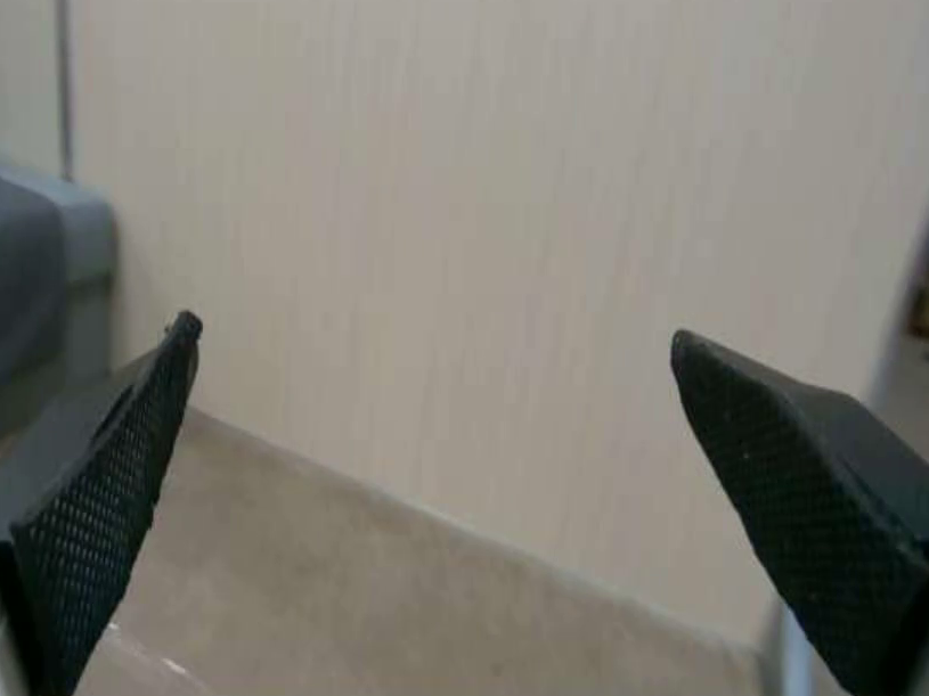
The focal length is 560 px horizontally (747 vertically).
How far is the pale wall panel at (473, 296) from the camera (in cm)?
87.9
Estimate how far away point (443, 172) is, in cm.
84.6
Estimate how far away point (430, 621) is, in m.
0.779
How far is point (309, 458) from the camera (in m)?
1.028
